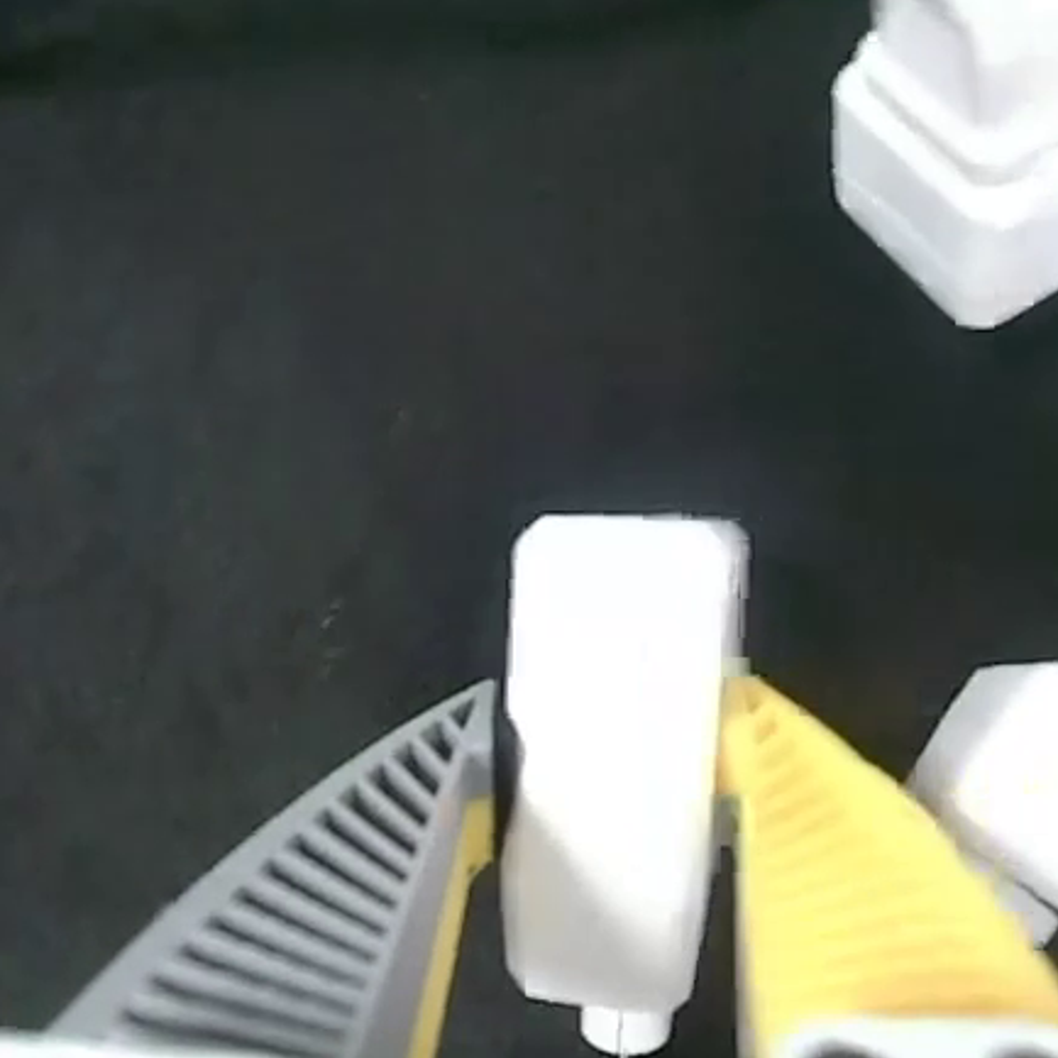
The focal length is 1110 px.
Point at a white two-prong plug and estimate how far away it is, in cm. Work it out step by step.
Location: (604, 783)
Opposite edges: (516, 774), (714, 790)
Apparent size = √((714 − 516)² + (790 − 774)²) = 199 px
Actual size ≈ 2.0 cm
Depth = focal length × actual size / apparent size = 1110 × 2.0 / 199 = 11.2 cm
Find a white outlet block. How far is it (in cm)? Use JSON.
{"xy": [1044, 145], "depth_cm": 10.7}
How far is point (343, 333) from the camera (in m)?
0.13
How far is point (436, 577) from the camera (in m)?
0.13
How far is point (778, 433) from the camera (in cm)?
13.2
